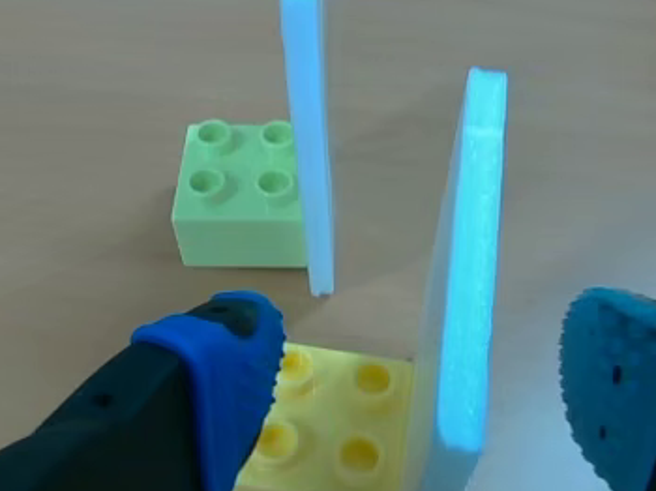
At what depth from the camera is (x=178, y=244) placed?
6.95 inches

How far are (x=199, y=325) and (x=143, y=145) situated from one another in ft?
0.38

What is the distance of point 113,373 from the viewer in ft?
0.32

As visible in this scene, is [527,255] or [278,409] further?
[527,255]

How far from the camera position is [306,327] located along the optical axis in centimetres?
17.7

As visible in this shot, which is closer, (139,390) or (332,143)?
(139,390)

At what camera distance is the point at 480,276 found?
82mm

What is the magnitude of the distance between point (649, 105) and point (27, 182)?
186 mm

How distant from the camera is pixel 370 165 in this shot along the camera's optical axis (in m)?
0.21

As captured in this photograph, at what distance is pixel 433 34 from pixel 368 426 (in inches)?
5.98

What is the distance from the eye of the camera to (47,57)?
0.23m

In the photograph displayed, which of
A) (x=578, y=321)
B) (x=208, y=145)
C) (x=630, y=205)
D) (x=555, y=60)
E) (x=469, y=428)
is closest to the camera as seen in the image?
(x=469, y=428)

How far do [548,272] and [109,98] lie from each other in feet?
0.44

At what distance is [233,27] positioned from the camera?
0.24 meters

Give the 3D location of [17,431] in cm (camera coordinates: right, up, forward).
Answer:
(-6.7, -4.0, 15.9)

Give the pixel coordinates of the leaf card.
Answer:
[454, 297]

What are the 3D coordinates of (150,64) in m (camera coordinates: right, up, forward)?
(-0.054, 0.055, 0.232)

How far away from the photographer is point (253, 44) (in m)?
0.24
